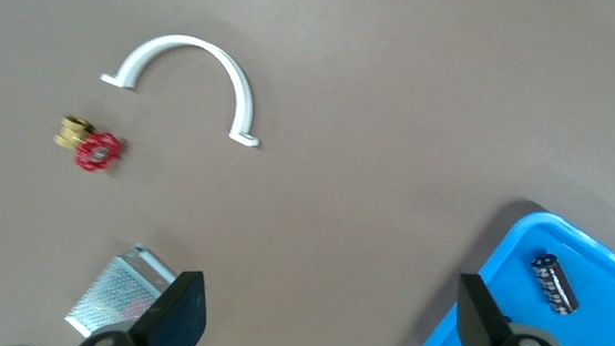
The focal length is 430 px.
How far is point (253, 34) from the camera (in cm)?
51.0
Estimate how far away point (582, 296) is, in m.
0.495
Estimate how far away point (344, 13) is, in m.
0.499
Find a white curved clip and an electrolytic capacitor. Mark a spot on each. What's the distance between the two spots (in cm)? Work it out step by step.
White curved clip: at (139, 58), depth ≈ 50.7 cm
Electrolytic capacitor: at (557, 291), depth ≈ 47.5 cm
Offset in the image plane ≈ 55.1 cm
Depth offset = 50.7 - 47.5 = 3.2 cm
Straight-line distance = √(offset in the image plane² + depth offset²) = √(55.1² + 3.2²) = 55.2 cm
